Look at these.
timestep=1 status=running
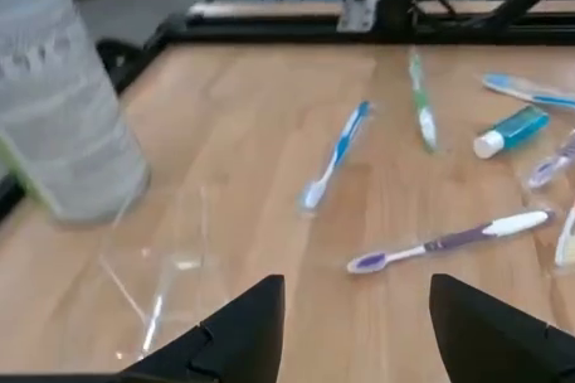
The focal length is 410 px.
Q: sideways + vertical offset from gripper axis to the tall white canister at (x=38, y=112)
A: left by 21.8 centimeters and up by 2.6 centimeters
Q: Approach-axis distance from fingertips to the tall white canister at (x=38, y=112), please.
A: 21.0 centimeters
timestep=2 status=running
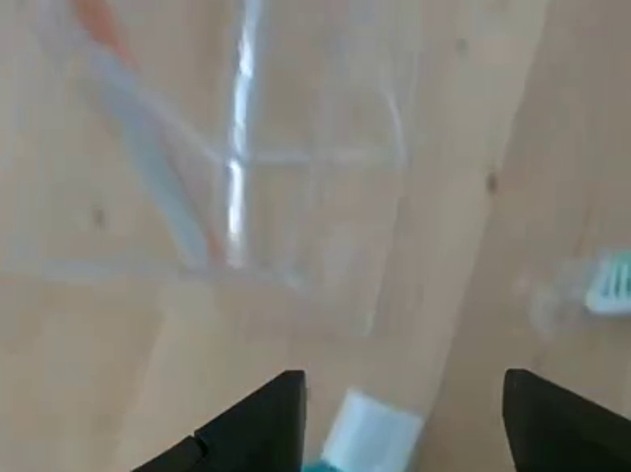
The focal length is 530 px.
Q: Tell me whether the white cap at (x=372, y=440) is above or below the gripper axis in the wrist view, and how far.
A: down by 3.5 centimeters
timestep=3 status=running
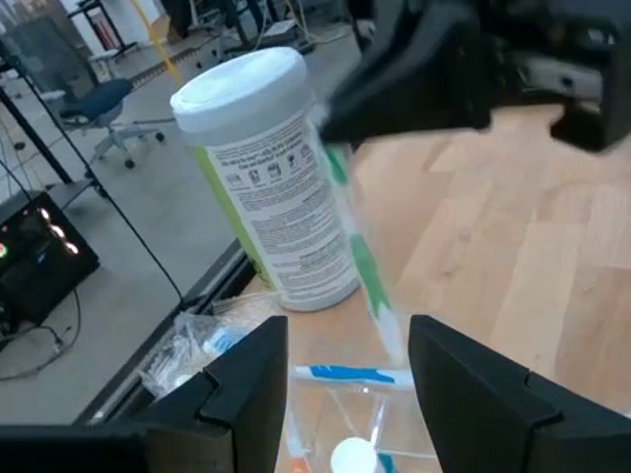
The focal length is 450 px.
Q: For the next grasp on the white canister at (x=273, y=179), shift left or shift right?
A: left
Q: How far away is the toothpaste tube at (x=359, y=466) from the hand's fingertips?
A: 12.7 centimeters
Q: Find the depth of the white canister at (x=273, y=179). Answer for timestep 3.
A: 33.2 centimeters
